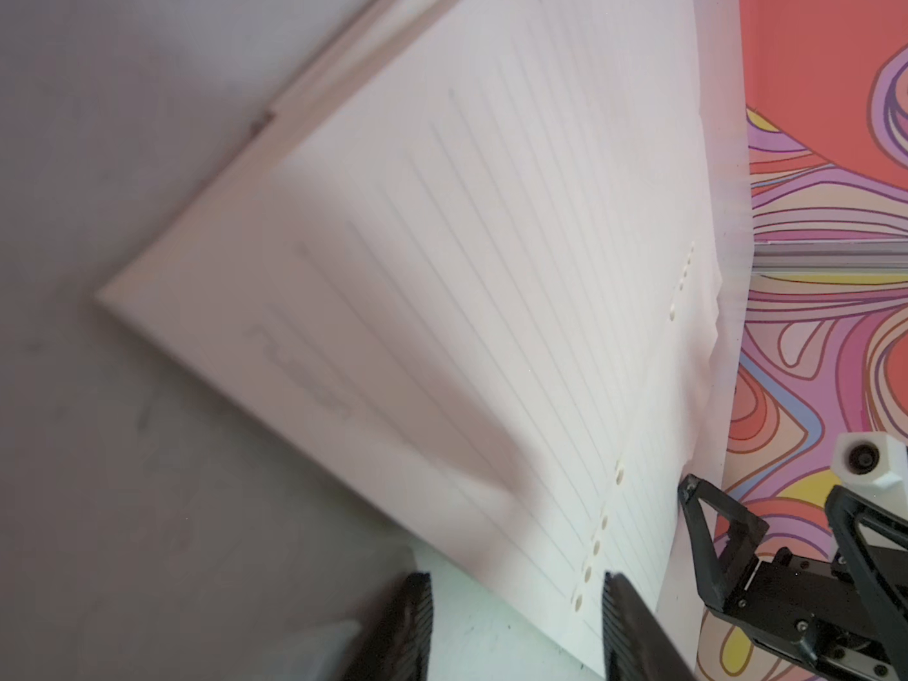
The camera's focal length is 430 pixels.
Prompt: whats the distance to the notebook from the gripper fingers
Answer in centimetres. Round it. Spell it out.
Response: seven centimetres

